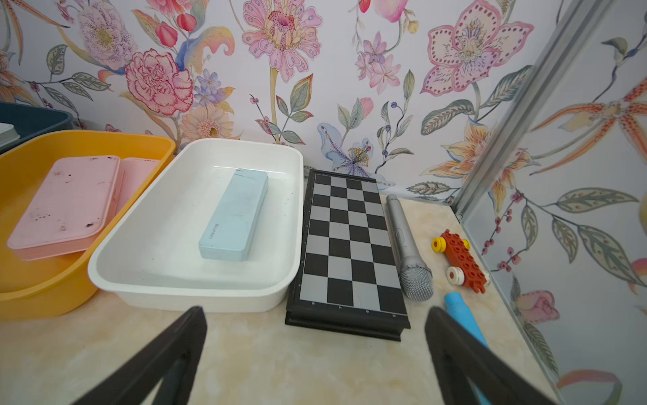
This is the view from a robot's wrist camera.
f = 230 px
the silver microphone near (416, 281) forward distance from tips along the approach axis: 184 mm
side shift to align with the silver microphone near (416, 281): right by 146 mm
measured fingertip distance to the chessboard near (344, 296): 231 mm
